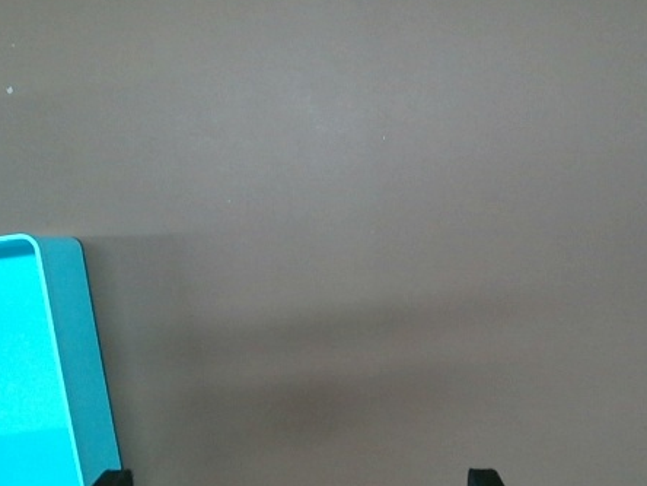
Quick one: depth of the turquoise bin at (79, 362)? Tell me briefly. Looks like 51.6cm.
Estimate the distance from the camera to pixel (274, 473). Tell me briefly. 59.2cm, roughly.
What is the distance between the camera and pixel (622, 44)? Tell me briefly. Somewhere near 54.3cm.
Compute the depth of pixel (37, 108) in camera coordinates. Tell me briefly. Pixel (37, 108) sits about 55.5cm away.
